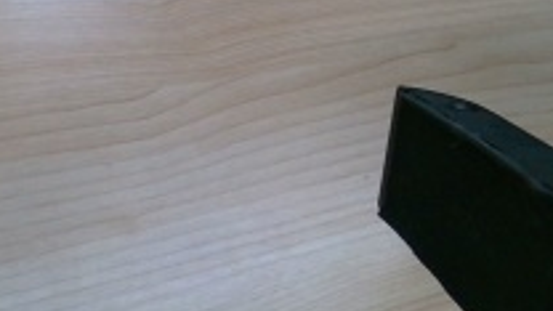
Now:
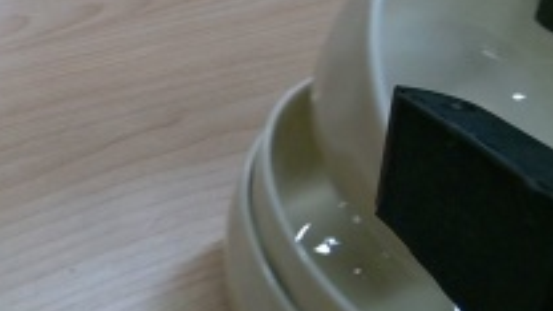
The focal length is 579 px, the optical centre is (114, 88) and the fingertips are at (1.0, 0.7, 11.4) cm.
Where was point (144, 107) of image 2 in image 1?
[416, 30]
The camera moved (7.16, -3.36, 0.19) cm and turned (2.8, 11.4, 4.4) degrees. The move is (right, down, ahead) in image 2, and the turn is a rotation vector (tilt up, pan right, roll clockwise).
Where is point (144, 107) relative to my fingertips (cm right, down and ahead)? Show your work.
Match in image 1: (416, 30)
Lens distortion: small
Without the rotation = (416, 30) rotated by (-2.8, -11.4, -4.4) degrees = (277, 45)
Disparity in x = 277 − 144 = 133 px
Pixels from centre = 277 − 114 = 163 px
Depth = (focal length × move right − pixels from centre × move ahead) ÷ disparity = (579 × 7.16 − 163 × 0.19) ÷ 133 = (4145.64 − 30.97) ÷ 133 = 4114.67 ÷ 133 = 30.9 cm
Right of the camera = (x − centre x) × depth ÷ focal length = (144 − 114) × 30.9 ÷ 579 = 1.6 cm
Down from the camera = (y − centre y) × depth ÷ focal length = (107 − 88) × 30.9 ÷ 579 = 1.0 cm
From the fingertips = (right, down, depth) − fingertips = (1.6, 1.0, 30.9) − (1.0, 0.7, 11.4) = (0.6, 0.3, 19.5) cm
Between the fingers? no
